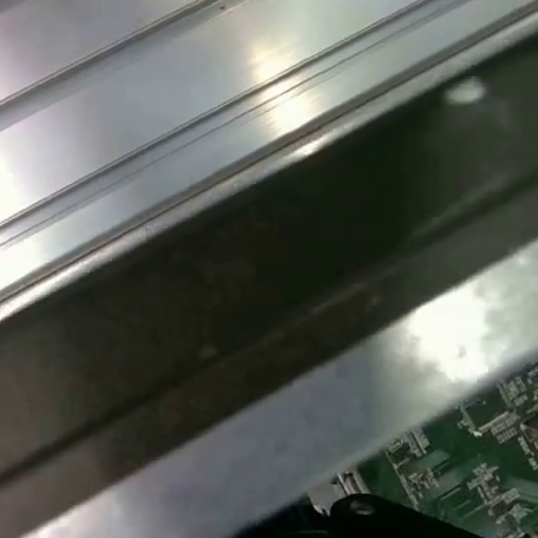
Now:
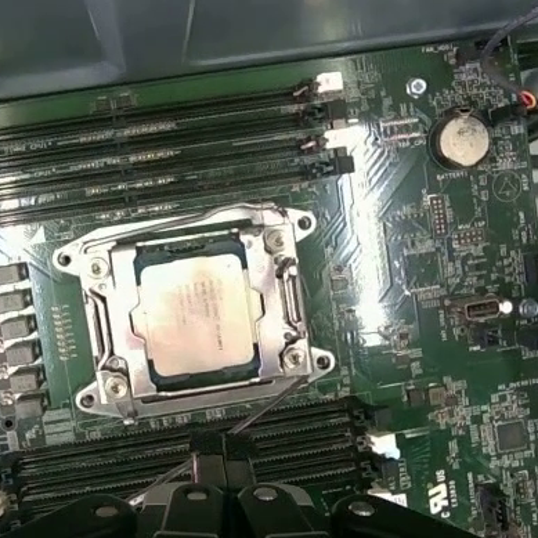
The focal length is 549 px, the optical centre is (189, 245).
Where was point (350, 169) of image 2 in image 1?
hidden
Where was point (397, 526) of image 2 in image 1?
on the gripper
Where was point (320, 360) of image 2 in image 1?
out of view
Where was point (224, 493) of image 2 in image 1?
on the gripper
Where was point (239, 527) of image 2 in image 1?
on the gripper
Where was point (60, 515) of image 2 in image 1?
on the gripper
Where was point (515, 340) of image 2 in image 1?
out of view
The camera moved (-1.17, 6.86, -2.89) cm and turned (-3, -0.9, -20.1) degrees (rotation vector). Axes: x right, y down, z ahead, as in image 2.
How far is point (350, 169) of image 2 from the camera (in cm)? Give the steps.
Same point in image 1: hidden, so can't triangulate
Estimated depth ≈ 21.4 cm
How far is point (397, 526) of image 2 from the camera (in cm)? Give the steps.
Same point in image 1: it moves with the camera, so can't triangulate
Estimated depth ≈ 10.1 cm
